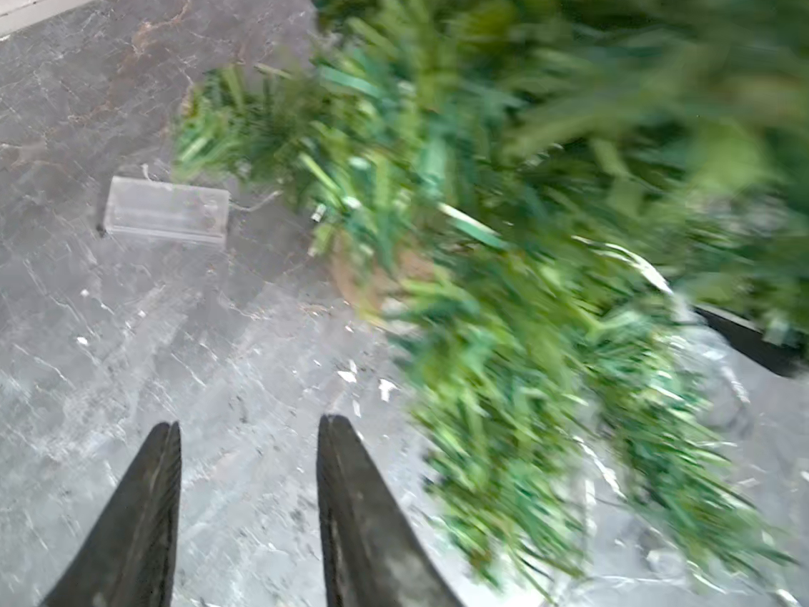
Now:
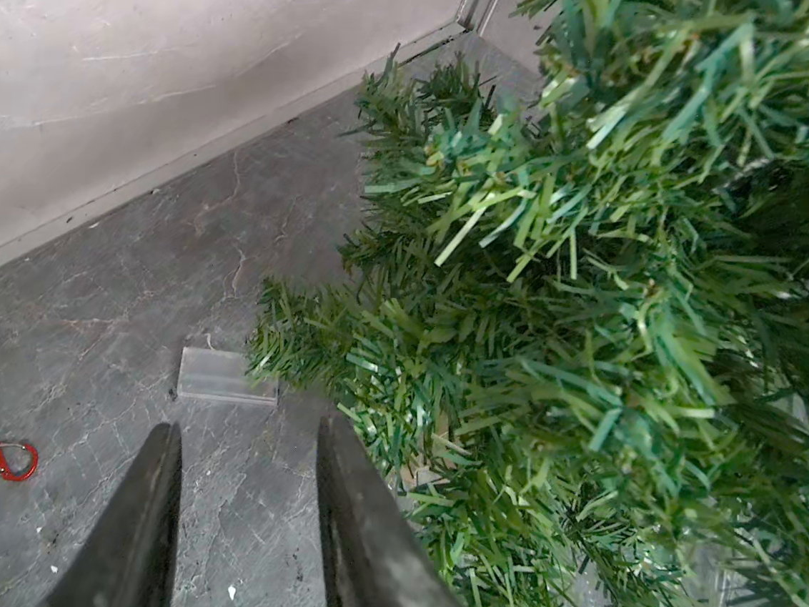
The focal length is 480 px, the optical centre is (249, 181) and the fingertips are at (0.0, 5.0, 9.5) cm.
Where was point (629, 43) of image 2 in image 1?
out of view
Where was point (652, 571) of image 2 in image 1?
[659, 398]
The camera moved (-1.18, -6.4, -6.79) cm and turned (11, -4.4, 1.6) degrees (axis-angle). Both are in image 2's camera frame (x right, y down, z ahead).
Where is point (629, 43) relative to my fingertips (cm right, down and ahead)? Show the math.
Match in image 1: out of view, so can't triangulate
Depth ≈ 11.8 cm
Right of the camera ≈ 9.4 cm
Down from the camera ≈ -3.2 cm
From the fingertips = (right, down, depth) - fingertips = (9.4, -3.2, 11.8) - (0.0, 5.0, 9.5) = (9.4, -8.2, 2.3) cm
Between the fingers? no
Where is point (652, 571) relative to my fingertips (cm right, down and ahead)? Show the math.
Match in image 1: (659, 398)
Lens distortion: small
Corrected for the turn = (659, 398) rotated by (-11, 4.4, -1.6) degrees = (793, 530)
Shift in x = 793 - 652 = 141 px
Pixels from centre = 793 - 249 = 544 px
Depth = (focal length · move right - pixels from centre · move ahead) / shift = (480 · (-1.18) - 544 · (-6.79)) / 141 = (-566.4 - (-3693.76)) / 141 = 3127.36 / 141 = 22.2 cm
Right of the camera ≈ 18.7 cm
Down from the camera ≈ 17.0 cm
From the fingertips = (right, down, depth) - fingertips = (18.7, 17.0, 22.2) - (0.0, 5.0, 9.5) = (18.7, 12.0, 12.7) cm
Between the fingers? no
